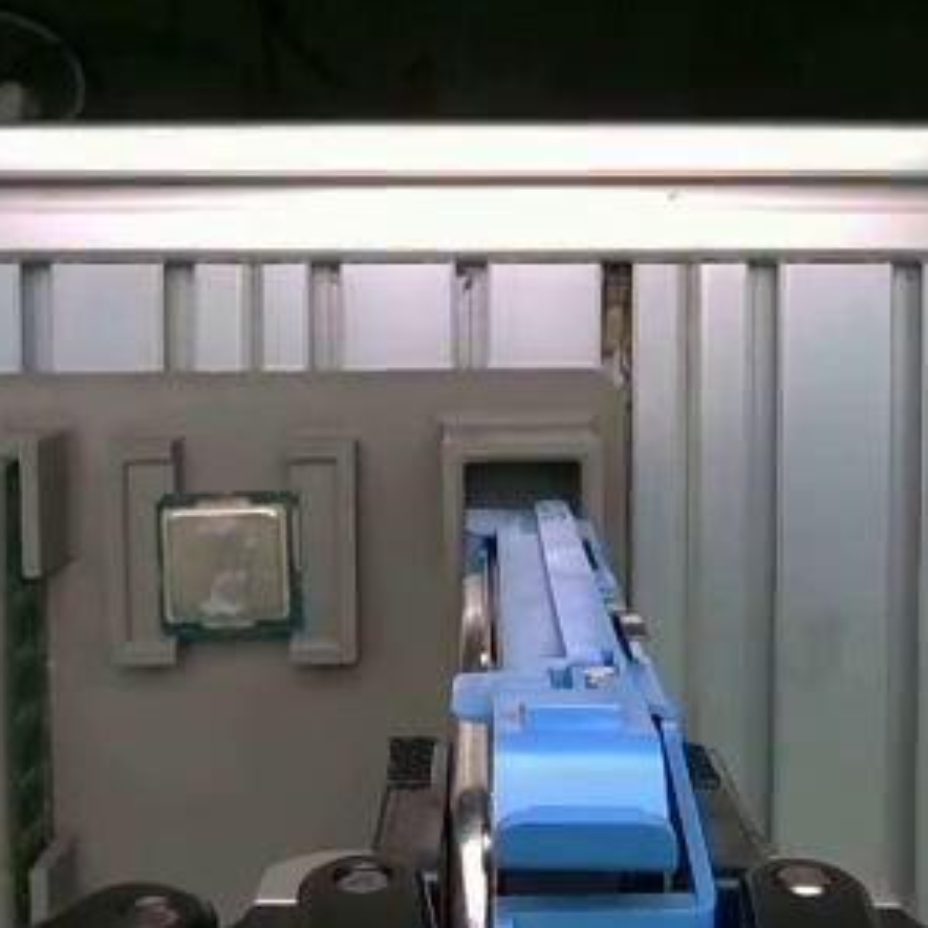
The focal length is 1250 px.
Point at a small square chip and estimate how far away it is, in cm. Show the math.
Position in the image: (224, 542)
Endpoints: (228, 495), (228, 633)
Apparent size = 633 - 495 = 138 px
Actual size ≈ 3.6 cm
Distance from the camera = focal length · actual size / apparent size = 1250 · 3.6 / 138 = 32.6 cm
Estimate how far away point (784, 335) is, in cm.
34.0
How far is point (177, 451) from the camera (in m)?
0.326
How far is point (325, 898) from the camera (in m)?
0.106
